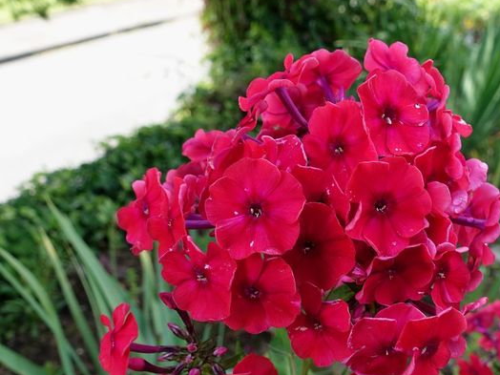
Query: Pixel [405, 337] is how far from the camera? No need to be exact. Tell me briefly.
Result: About 8 inches.
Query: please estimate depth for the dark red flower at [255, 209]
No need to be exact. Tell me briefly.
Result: Somewhere near 8 inches.
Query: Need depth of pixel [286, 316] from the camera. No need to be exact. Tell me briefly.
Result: 8 inches or so.
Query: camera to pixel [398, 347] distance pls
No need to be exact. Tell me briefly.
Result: Roughly 8 inches.
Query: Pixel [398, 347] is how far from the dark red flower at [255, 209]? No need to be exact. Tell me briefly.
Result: About 2 inches.
